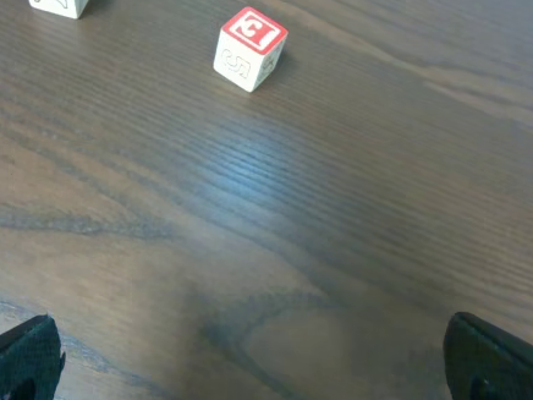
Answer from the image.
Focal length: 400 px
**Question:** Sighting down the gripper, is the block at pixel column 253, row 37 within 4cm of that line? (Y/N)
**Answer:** N

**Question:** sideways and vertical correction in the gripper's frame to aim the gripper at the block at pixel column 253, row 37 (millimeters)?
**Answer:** The sideways and vertical offset from the gripper's axis to the block at pixel column 253, row 37 is 3mm right and 63mm up.

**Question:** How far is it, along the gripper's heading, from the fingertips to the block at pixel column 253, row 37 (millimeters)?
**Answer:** Ignoring sideways offset, the block at pixel column 253, row 37 is ahead of the fingertips along the gripper's pointing direction by 167mm.

